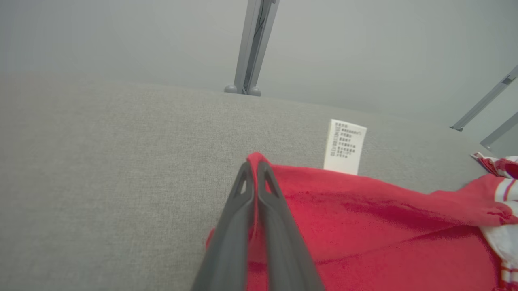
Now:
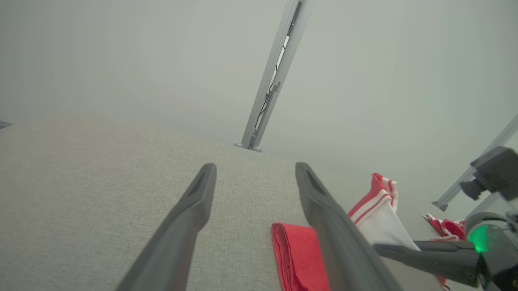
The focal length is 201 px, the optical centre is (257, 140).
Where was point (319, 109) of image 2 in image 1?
[332, 27]
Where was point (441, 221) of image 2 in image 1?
[494, 160]
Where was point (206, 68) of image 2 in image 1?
out of view
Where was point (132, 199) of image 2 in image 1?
[73, 236]
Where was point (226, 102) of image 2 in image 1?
[205, 31]
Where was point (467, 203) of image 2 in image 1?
[484, 125]
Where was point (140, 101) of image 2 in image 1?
[86, 46]
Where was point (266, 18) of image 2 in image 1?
out of view
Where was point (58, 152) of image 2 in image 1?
out of view
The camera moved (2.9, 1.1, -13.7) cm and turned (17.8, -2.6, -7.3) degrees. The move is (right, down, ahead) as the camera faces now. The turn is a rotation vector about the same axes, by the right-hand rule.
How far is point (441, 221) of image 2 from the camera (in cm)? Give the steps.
Same point in image 1: (494, 160)
Lens distortion: too large to triangulate
Depth ≈ 42.8 cm
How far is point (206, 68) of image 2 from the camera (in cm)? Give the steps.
Same point in image 1: out of view, so can't triangulate
Depth ≈ 64.1 cm
